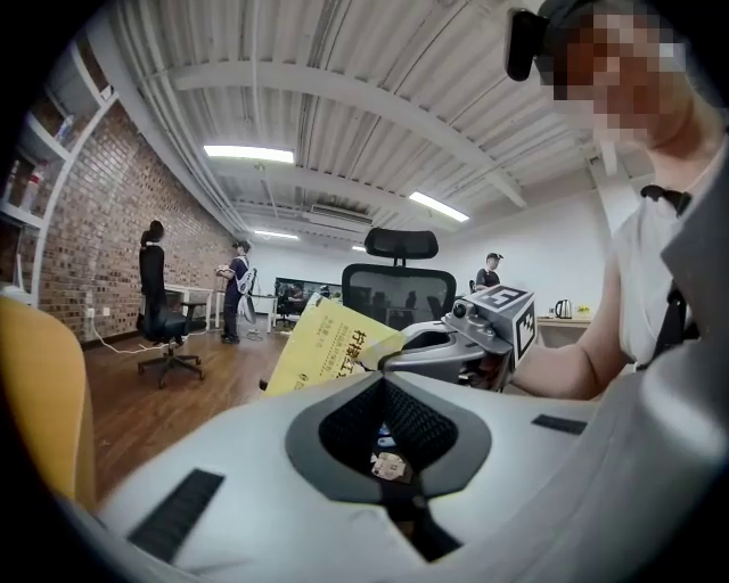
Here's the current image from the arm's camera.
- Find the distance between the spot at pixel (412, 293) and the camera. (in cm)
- roughly 76.2 centimeters
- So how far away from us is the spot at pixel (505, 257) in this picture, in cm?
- roughly 270.7 centimeters
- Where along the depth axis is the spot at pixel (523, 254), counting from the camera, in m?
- roughly 2.401 meters
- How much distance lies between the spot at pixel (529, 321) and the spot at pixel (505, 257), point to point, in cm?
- roughly 342.1 centimeters
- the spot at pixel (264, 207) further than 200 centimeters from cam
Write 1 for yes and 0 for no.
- 1
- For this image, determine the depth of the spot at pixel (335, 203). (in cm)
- roughly 359.5 centimeters
